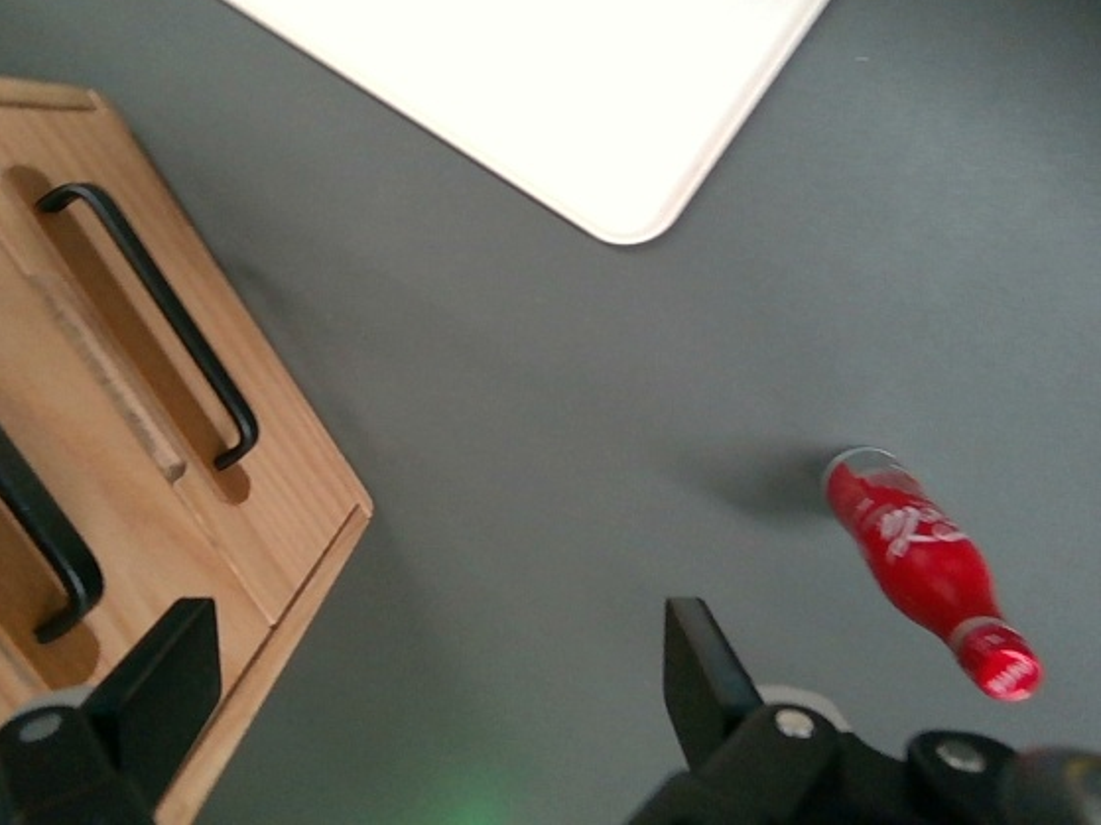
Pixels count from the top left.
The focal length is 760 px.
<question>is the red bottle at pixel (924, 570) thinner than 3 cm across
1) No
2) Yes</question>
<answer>1</answer>
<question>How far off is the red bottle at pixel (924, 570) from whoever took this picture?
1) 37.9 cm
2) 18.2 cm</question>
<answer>1</answer>
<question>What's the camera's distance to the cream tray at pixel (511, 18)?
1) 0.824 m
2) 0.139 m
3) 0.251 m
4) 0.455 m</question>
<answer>4</answer>
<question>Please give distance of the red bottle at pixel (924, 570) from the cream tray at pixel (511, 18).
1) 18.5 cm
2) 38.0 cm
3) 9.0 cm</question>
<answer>2</answer>
